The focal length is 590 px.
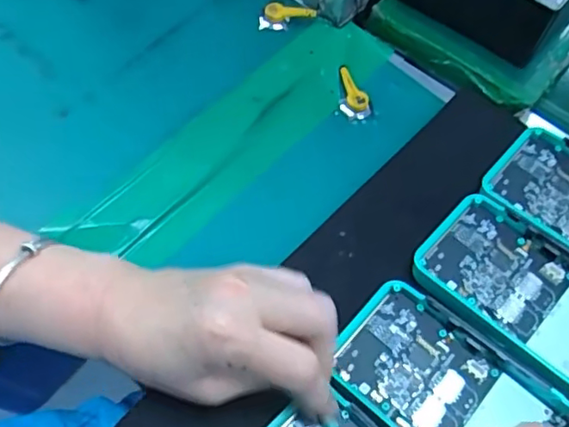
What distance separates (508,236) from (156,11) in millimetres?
330

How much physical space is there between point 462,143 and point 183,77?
21.6cm

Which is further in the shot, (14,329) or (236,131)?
(236,131)

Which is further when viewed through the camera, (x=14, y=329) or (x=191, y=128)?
(x=191, y=128)

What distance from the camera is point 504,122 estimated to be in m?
0.445

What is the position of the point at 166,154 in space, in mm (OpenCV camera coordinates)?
(-84, -42, 424)

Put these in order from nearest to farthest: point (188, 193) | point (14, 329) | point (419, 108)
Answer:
point (14, 329) → point (188, 193) → point (419, 108)

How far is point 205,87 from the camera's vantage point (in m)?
0.454

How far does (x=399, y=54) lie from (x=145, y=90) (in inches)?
8.07

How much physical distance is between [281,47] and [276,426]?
0.293 m

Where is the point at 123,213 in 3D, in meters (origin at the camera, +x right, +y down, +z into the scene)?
(-0.110, 0.000, 0.403)

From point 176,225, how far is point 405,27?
0.243m

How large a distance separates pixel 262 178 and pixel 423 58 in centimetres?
16.9

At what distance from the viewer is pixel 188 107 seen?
1.449 ft

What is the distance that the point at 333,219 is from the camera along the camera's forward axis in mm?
401

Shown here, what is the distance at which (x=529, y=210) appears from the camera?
0.398 metres

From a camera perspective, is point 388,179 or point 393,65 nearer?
point 388,179

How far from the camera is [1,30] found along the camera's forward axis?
0.473 m

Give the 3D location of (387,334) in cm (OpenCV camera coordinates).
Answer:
(6.1, 7.2, 35.3)

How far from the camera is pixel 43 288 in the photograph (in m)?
0.309

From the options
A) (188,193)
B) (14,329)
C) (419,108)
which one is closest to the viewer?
(14,329)

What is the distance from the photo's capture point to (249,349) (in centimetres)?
27.4

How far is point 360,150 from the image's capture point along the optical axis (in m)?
0.447
